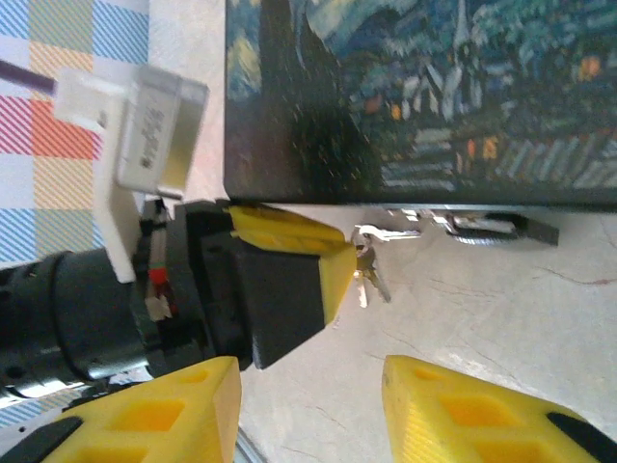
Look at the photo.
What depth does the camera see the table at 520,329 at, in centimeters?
It's 16.7 centimeters away.

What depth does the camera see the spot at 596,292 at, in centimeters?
It's 14.4 centimeters away.

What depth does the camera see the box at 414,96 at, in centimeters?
It's 10.6 centimeters away.

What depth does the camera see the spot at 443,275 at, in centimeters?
It's 19.7 centimeters away.

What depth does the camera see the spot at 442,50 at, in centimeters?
It's 9.8 centimeters away.

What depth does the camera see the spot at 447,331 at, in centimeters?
It's 19.6 centimeters away.

